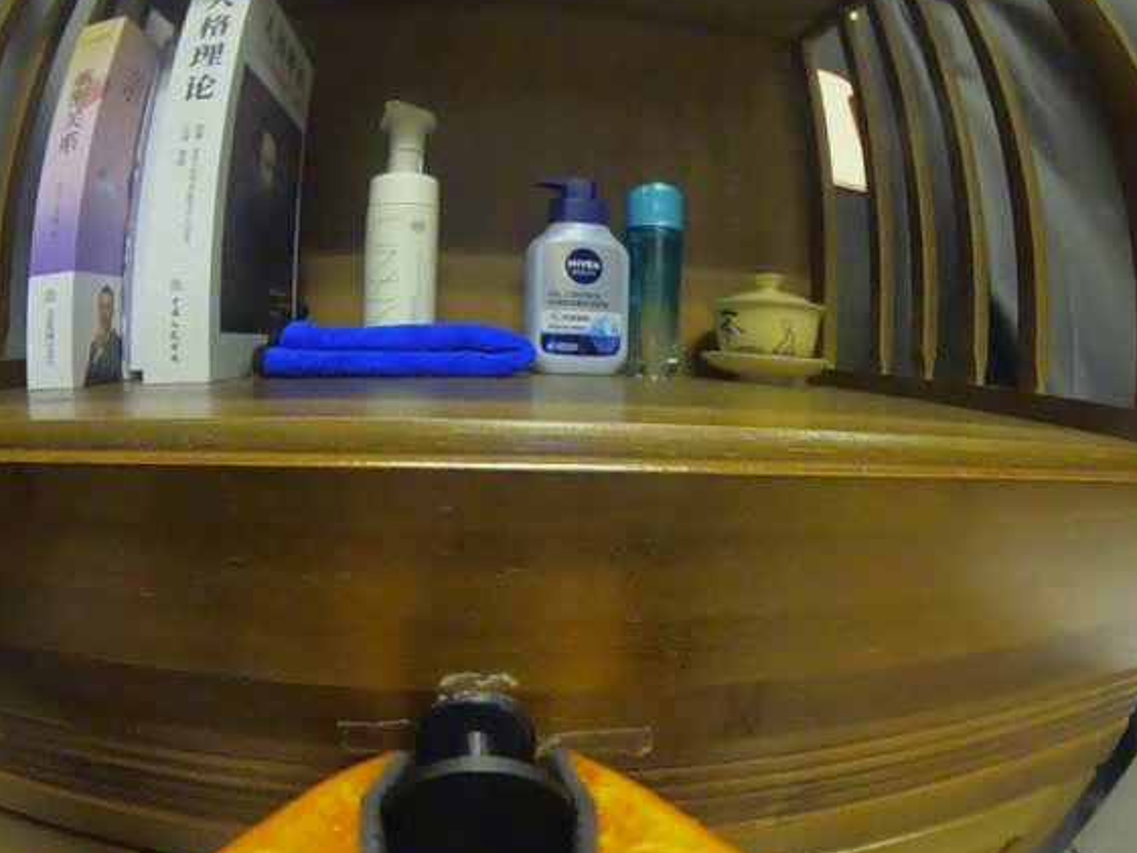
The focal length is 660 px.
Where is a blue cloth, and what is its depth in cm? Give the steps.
Location: (440, 349)
Edge pixels: (266, 349), (532, 349)
Apparent size = 532 − 266 = 266 px
Real size ≈ 12.8 cm
Depth = focal length × real size ÷ apparent size = 660 × 12.8 ÷ 266 = 31.8 cm
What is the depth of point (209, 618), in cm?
13.6
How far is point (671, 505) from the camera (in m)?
0.133
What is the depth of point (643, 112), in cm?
41.6
